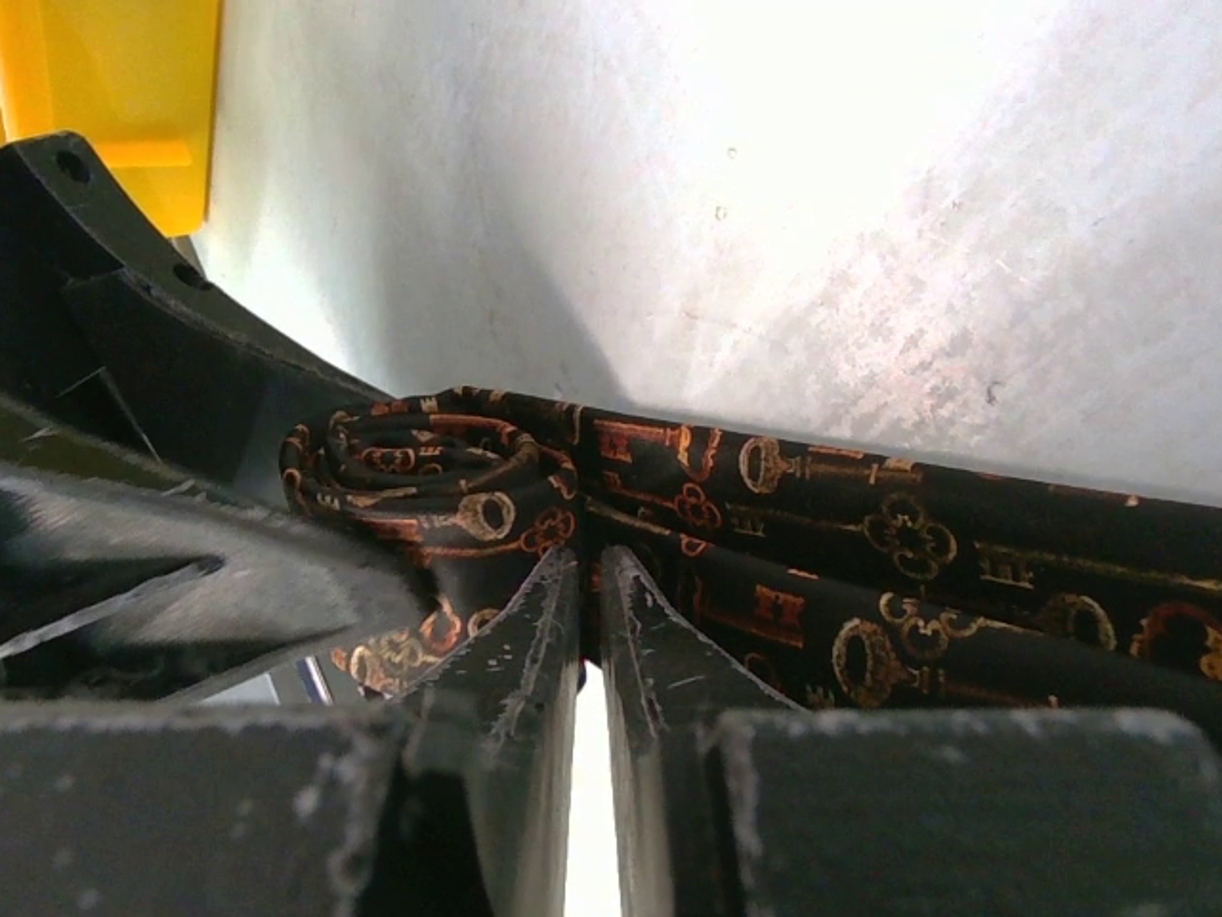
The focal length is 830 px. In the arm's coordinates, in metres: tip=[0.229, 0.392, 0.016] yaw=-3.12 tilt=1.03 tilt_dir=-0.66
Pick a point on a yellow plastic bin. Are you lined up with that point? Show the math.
Yellow plastic bin: pixel (104, 67)
Spot straight below the gripper: (587, 558)
Gap right in the image ≈ -0.190 m
Gap up in the image ≈ 0.101 m
Image right, in the arm's axes = (cos(yaw), sin(yaw)) = (cos(-3.12), sin(-3.12)) = (-1.000, -0.022)
Image up, in the arm's axes = (-sin(yaw), cos(yaw)) = (0.022, -1.000)
Move = gap right · image right + gap up · image up = -0.190 · (-1.000, -0.022) + 0.101 · (0.022, -1.000) = (0.192, -0.097) m
Goal = tip + move = (0.229, 0.392) + (0.192, -0.097) = (0.421, 0.295) m
Distance to move = √(0.192² + (-0.097)²) = 0.215 m
Lined up (within 0.02 m)? 0.215 ≥ 0.02, so no
